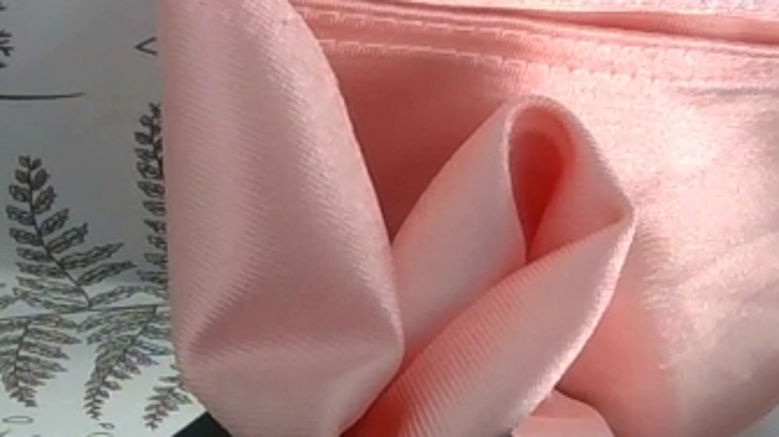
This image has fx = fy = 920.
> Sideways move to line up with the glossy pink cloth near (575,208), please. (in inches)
The TCP must translate sideways to align with the glossy pink cloth near (575,208), by 1.2 inches right.
